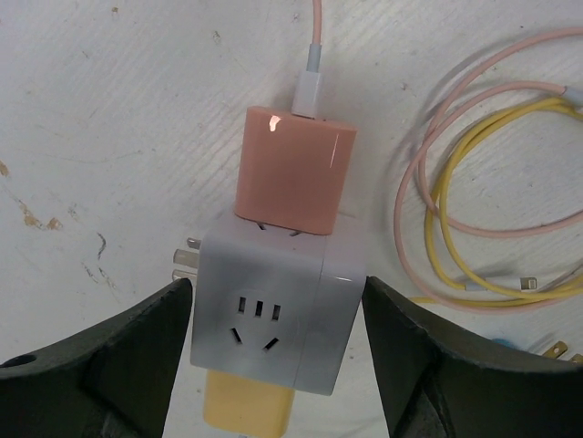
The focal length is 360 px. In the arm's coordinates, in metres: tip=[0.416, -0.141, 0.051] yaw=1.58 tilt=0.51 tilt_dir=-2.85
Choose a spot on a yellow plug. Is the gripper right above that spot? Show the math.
Yellow plug: pixel (246, 406)
Going straight down, the gripper lands at: (277, 280)
Offset right in the image ≈ -0.010 m
Offset up in the image ≈ -0.052 m
Image right, in the arm's axes = (cos(yaw), sin(yaw)) = (cos(1.58), sin(1.58)) = (-0.009, 1.000)
Image up, in the arm's axes = (-sin(yaw), cos(yaw)) = (-1.000, -0.009)
Move = offset right · image right + offset up · image up = -0.010 · (-0.009, 1.000) + (-0.052) · (-1.000, -0.009) = (0.052, -0.010) m
New position = tip + move = (0.416, -0.141) + (0.052, -0.010) = (0.468, -0.151) m
Length of the move = √(0.052² + (-0.010)²) = 0.053 m
Lined up (within 0.02 m)? 0.053 ≥ 0.02, so no
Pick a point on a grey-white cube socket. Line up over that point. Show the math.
Grey-white cube socket: pixel (280, 289)
Going straight down, the gripper lands at: (277, 280)
Offset right in the image ≈ 0.005 m
Offset up in the image ≈ 0.010 m (as if seen from straight overhead; perspective puts the point's pixel below the landing spot)
Image right, in the arm's axes = (cos(yaw), sin(yaw)) = (cos(1.58), sin(1.58)) = (-0.009, 1.000)
Image up, in the arm's axes = (-sin(yaw), cos(yaw)) = (-1.000, -0.009)
Move = offset right · image right + offset up · image up = 0.005 · (-0.009, 1.000) + 0.010 · (-1.000, -0.009) = (-0.010, 0.005) m
New position = tip + move = (0.416, -0.141) + (-0.010, 0.005) = (0.406, -0.136) m
Length of the move = √((-0.010)² + 0.005²) = 0.011 m
Lined up before the move (within 0.02 m)? 0.011 < 0.02, so yes
